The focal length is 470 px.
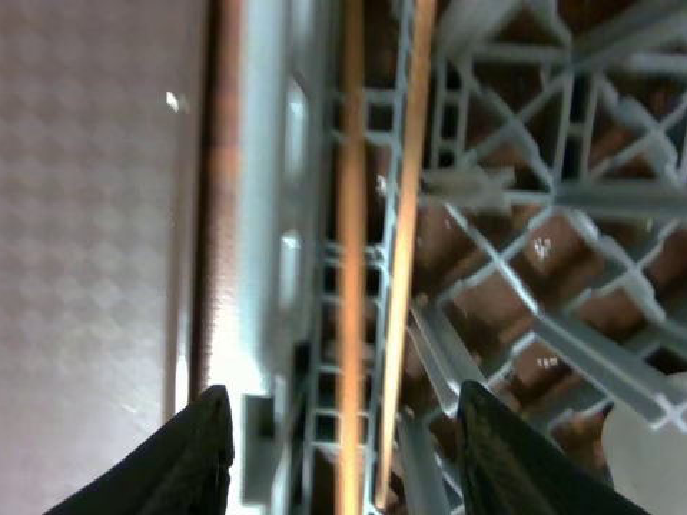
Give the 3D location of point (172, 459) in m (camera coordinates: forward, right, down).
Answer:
(0.064, -0.024, 0.028)

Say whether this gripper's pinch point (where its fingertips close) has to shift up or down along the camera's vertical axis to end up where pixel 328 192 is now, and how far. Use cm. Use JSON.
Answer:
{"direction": "up", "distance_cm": 6.0}

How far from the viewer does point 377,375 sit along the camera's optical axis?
198 millimetres

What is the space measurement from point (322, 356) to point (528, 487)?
0.467 ft

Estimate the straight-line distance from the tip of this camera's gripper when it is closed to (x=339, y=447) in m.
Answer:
0.119

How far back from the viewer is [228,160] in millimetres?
202

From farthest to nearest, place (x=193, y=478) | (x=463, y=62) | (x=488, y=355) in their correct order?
(x=488, y=355) > (x=463, y=62) > (x=193, y=478)

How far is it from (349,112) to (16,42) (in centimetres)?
14.7

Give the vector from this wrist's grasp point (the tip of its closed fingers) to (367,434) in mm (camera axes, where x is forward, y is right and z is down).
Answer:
(105, 12, 41)

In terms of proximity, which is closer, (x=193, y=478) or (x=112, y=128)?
(x=193, y=478)

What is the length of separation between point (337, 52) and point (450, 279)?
0.348 ft

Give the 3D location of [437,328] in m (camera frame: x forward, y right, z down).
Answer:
(0.194, 0.039, 0.029)

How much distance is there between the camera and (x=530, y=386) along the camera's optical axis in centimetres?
21.4

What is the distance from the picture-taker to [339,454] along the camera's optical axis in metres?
0.208

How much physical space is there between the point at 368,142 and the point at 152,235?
4.10 inches

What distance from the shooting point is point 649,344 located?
0.199 meters

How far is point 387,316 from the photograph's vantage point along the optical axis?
19.3 centimetres

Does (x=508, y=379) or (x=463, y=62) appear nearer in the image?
(x=463, y=62)

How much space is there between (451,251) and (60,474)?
8.65 inches

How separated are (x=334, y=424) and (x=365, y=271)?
6.9cm

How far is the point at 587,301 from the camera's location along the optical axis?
0.668ft

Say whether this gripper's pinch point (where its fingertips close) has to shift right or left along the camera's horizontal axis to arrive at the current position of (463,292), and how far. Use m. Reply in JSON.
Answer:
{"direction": "right", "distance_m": 0.055}

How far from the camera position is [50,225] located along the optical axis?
0.207 metres

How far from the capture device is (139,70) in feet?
0.640

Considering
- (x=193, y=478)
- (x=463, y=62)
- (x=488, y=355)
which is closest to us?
(x=193, y=478)

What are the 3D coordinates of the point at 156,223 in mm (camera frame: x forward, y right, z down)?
(206, -83, -15)

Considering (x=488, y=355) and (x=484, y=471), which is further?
(x=488, y=355)
